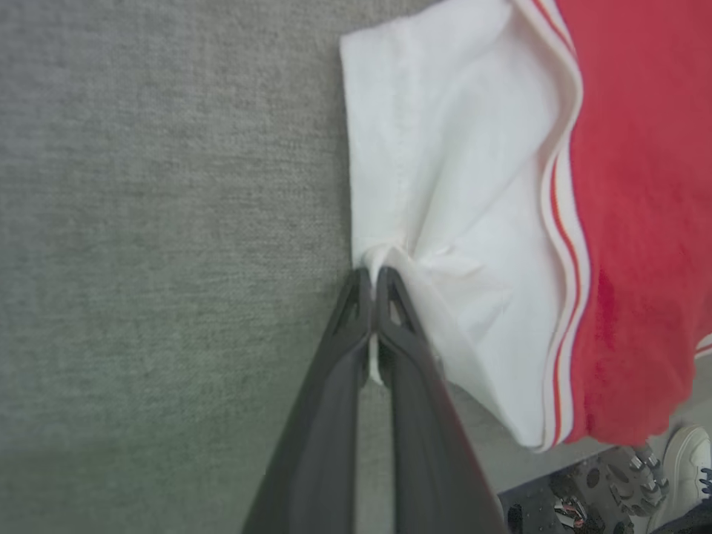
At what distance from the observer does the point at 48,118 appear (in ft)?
0.240

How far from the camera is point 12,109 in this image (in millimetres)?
71

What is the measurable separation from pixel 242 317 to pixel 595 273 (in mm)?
126

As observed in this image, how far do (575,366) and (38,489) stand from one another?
170mm

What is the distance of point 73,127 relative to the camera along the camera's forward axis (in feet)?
0.246

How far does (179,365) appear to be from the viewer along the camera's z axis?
9.1 centimetres

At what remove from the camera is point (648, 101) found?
0.136 meters

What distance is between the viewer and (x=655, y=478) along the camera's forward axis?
421 millimetres

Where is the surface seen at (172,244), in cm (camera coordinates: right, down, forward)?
(-4.3, -0.5, 8.6)

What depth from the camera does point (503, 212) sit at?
11.5 cm

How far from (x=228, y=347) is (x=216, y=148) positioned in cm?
5.0

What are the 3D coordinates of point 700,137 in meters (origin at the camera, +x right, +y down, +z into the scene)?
(0.155, -0.058, 0.153)

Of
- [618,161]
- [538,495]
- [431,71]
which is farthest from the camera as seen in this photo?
[538,495]

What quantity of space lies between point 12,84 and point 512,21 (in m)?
0.124

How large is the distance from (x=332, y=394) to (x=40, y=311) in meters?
0.067

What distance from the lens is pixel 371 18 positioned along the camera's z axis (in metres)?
0.095

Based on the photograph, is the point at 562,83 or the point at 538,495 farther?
the point at 538,495

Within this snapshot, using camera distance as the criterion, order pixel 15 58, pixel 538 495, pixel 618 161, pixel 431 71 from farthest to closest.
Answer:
pixel 538 495
pixel 618 161
pixel 431 71
pixel 15 58

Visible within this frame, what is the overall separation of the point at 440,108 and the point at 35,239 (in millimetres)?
102

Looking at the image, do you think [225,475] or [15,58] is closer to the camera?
[15,58]

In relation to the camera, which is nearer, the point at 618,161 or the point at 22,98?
the point at 22,98

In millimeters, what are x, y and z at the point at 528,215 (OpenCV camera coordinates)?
(57, -17, 119)

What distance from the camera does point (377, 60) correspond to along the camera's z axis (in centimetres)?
9.0
